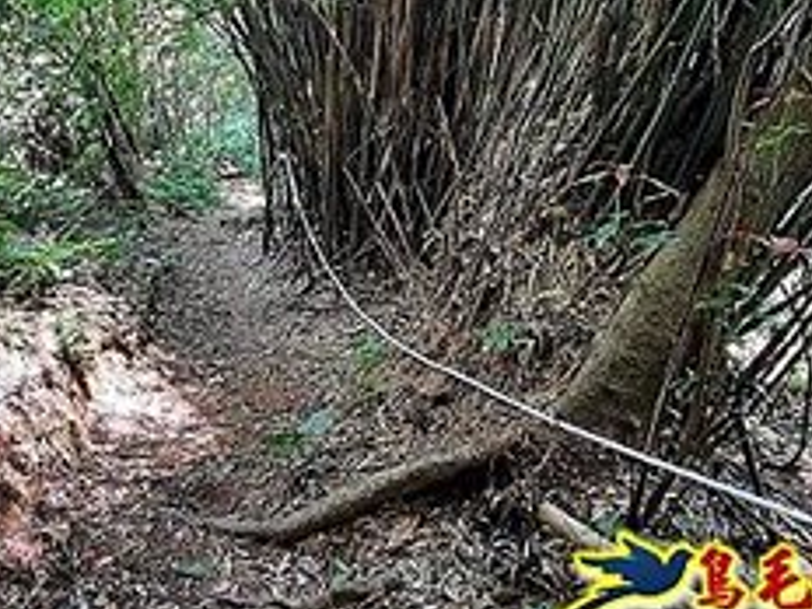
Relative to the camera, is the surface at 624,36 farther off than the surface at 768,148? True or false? true
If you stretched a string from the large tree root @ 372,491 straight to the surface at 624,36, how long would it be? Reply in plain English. Taking depth into account, the large tree root @ 372,491 and the surface at 624,36 are 1.78 m apart.
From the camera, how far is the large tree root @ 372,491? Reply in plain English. From where the picture was taken, the large tree root @ 372,491 is about 3.48 m away.
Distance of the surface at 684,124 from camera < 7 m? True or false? true
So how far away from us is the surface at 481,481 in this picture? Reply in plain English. Relative to the camera, the surface at 481,481 sits at a depth of 3.35 m.
